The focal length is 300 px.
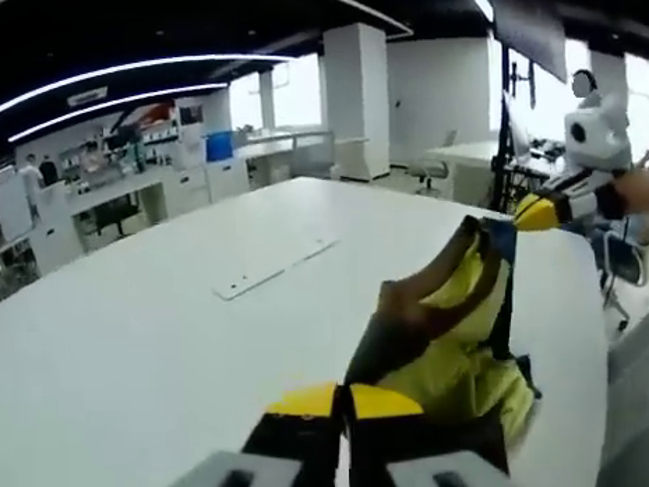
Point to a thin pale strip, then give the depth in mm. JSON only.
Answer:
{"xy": [278, 268], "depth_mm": 574}

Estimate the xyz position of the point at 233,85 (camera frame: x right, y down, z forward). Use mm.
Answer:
(-2377, -4092, 6593)

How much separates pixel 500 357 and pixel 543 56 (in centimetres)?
107.9

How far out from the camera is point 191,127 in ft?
7.547

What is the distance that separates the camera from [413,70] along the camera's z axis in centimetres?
460.5

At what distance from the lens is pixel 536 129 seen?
3.413 metres

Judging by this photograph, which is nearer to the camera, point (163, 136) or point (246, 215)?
point (246, 215)

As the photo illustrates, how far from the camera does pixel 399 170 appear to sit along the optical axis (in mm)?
5186

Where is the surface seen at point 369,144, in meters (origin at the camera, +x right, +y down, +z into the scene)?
(0.696, -1.586, 4.477)

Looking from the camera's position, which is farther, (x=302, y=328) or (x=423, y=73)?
(x=423, y=73)

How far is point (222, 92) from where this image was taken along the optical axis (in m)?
6.718

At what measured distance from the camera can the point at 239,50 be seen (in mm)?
4785

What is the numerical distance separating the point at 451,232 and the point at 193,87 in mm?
7447

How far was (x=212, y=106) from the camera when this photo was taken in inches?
259.34

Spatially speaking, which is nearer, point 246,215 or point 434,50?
point 246,215

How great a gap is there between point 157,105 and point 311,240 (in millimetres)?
6963

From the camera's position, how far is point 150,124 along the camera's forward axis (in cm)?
543.2

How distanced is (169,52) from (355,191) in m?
5.058

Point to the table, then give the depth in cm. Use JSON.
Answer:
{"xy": [131, 352], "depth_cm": 35.9}

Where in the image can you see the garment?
[445, 331]
